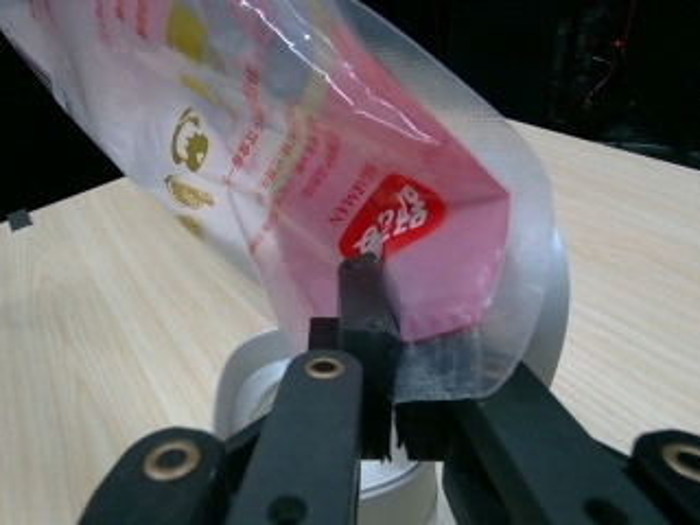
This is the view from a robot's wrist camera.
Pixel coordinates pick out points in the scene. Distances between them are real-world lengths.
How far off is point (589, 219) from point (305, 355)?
15.5 in
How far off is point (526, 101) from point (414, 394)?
64.1 in
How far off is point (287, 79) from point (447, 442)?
3.5 in
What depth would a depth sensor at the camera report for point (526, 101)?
59.6 in
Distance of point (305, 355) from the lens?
2.9 in
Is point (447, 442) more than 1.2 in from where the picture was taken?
yes
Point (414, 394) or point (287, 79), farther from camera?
point (287, 79)
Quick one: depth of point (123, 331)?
14.0 in
